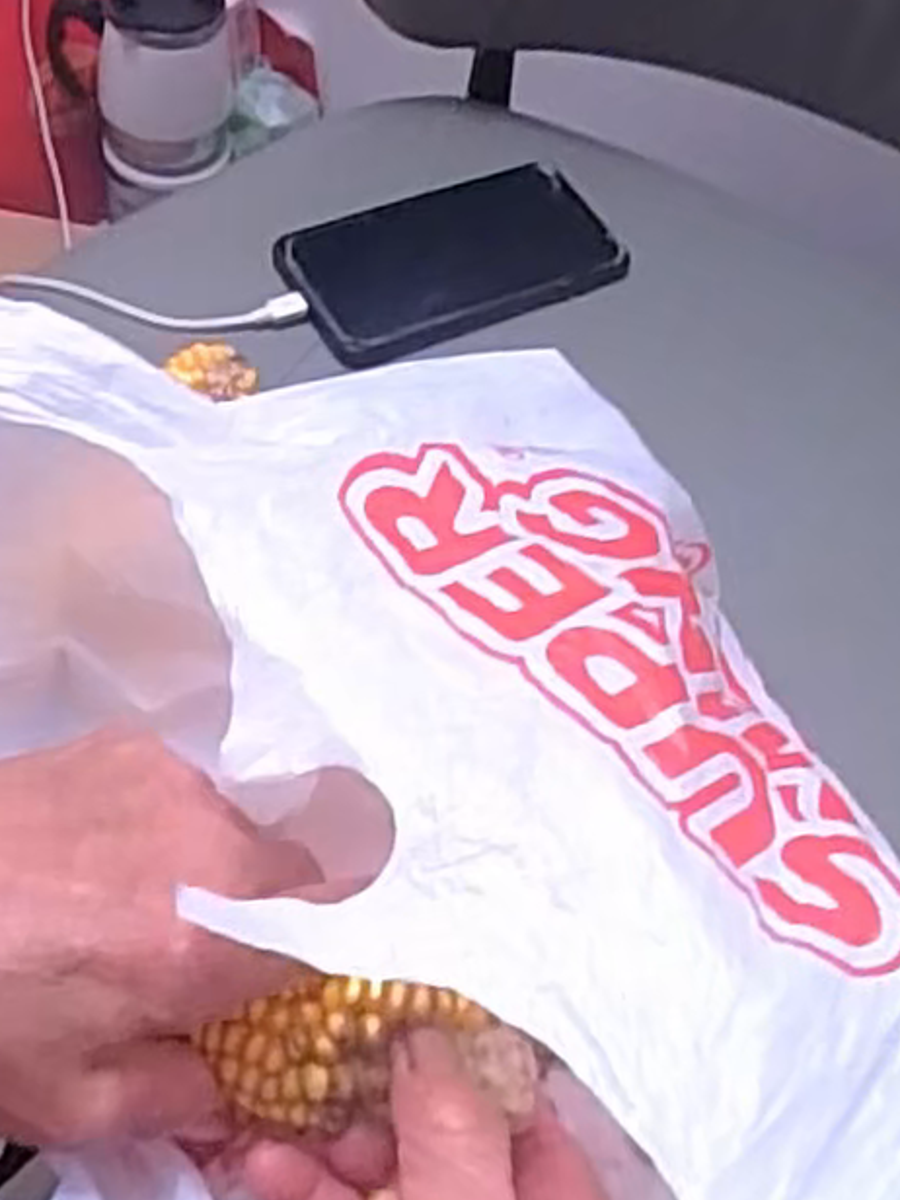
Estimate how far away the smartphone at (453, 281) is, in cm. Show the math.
Edges: (307, 310), (603, 220)
True size parallel to the image plane ≈ 12.5 cm
Apparent size = √((603 − 307)² + (310 − 220)²) = 309 px
Focal length ≈ 1380 px
Depth = focal length × true size / apparent size = 1380 × 12.5 / 309 = 55.8 cm
